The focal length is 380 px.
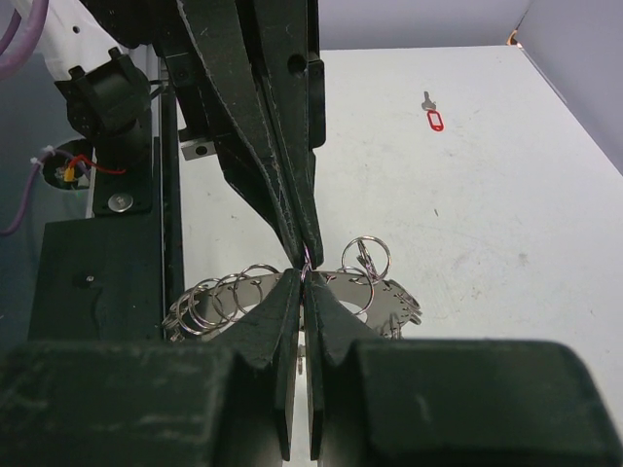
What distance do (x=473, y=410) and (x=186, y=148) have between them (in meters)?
0.195

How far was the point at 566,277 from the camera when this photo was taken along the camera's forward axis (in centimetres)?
50.2

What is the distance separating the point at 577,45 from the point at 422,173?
42.0cm

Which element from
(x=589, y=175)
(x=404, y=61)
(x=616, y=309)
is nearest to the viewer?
(x=616, y=309)

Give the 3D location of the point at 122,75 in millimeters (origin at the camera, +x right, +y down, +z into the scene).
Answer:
(-204, -171, 413)

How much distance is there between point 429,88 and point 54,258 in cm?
64.4

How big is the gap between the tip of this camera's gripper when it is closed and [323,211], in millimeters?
374

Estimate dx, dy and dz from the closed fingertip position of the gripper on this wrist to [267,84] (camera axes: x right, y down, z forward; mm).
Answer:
(-14, -77, 2)

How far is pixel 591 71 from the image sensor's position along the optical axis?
0.670 m

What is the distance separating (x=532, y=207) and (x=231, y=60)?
0.553 meters

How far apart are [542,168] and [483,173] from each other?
4.23 inches

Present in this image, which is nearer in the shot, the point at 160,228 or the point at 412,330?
the point at 412,330

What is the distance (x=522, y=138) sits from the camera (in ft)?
2.115

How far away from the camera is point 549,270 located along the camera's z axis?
505 mm

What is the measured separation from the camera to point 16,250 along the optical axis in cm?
44.2

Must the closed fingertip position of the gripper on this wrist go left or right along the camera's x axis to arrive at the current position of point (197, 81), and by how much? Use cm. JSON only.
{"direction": "left", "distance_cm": 4.7}

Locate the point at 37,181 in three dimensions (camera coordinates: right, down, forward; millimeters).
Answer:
(-357, -67, 498)

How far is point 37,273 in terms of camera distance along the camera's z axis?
0.430 m

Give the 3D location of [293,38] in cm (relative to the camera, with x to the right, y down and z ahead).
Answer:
(-0.6, -7.6, 14.9)

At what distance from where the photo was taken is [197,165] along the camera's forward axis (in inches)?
21.24

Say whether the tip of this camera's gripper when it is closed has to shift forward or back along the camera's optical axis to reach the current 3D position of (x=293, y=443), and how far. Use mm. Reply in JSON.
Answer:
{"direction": "forward", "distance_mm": 217}

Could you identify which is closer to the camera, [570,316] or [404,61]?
[570,316]

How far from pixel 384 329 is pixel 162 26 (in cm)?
17.9

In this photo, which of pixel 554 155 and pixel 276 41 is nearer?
pixel 276 41

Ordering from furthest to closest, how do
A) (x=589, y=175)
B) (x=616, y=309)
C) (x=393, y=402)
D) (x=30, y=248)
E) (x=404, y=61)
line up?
(x=404, y=61) → (x=589, y=175) → (x=616, y=309) → (x=30, y=248) → (x=393, y=402)

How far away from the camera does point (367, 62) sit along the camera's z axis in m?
0.716

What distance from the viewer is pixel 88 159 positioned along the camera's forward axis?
52.6 cm
